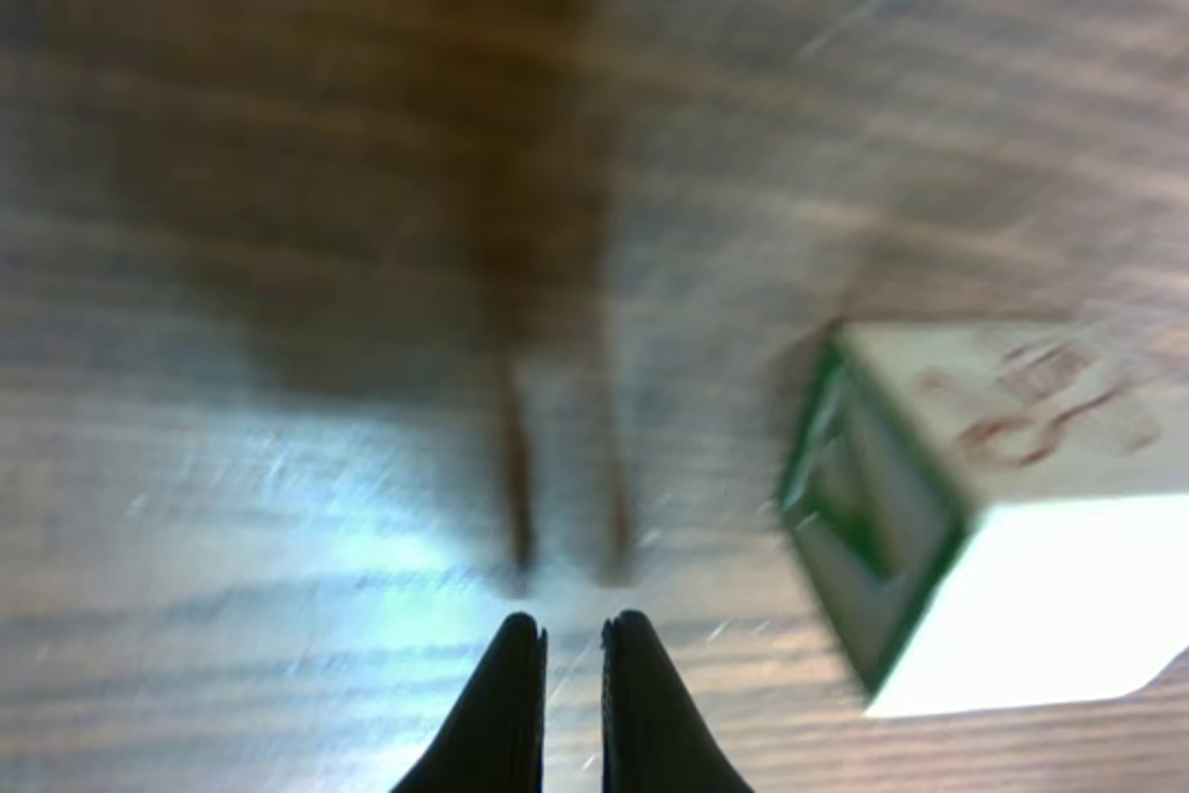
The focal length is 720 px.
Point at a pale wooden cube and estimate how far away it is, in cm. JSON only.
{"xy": [1024, 516], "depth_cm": 6.1}
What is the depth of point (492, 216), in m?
0.067
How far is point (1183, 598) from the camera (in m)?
0.071
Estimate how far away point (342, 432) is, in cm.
8.0
